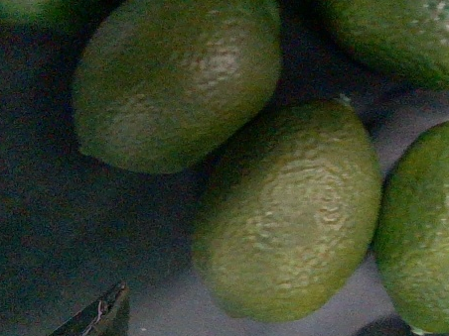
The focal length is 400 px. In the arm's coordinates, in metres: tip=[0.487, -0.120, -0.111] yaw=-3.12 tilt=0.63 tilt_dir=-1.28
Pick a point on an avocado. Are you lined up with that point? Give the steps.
Avocado: pixel (288, 210)
Where the gripper would land if it went straight down: (301, 284)
Offset right in the image ~ -0.004 m
Offset up in the image ~ 0.025 m
Image right, in the arm's axes = (cos(yaw), sin(yaw)) = (cos(-3.12), sin(-3.12)) = (-1.000, -0.022)
Image up, in the arm's axes = (-sin(yaw), cos(yaw)) = (0.022, -1.000)
Move = offset right * image right + offset up * image up = -0.004 * (-1.000, -0.022) + 0.025 * (0.022, -1.000) = (0.005, -0.025) m
New position = tip + move = (0.487, -0.120) + (0.005, -0.025) = (0.492, -0.145) m
Distance to move = sqrt(0.005**2 + (-0.025)**2) = 0.025 m
Lined up (within 0.02 m)? 0.025 >= 0.02, so no
